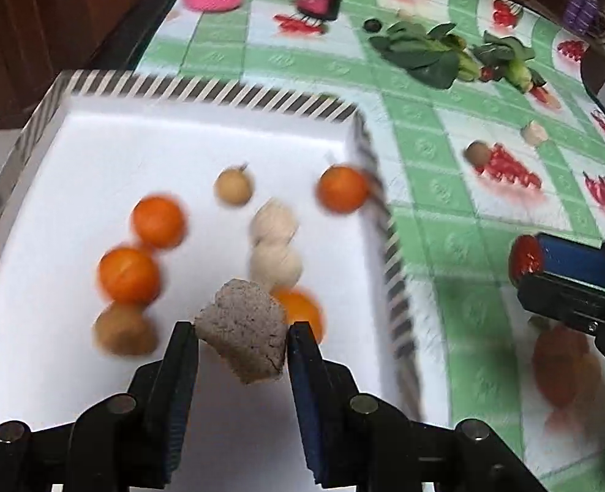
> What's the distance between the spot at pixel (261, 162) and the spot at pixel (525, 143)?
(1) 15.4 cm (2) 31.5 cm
(2) 31.5 cm
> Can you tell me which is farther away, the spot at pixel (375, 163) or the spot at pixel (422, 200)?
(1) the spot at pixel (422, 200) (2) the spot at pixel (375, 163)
(1) the spot at pixel (422, 200)
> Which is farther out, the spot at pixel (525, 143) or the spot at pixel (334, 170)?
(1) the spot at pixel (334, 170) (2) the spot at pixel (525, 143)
(2) the spot at pixel (525, 143)
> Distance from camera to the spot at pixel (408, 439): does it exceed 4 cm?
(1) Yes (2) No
(1) Yes
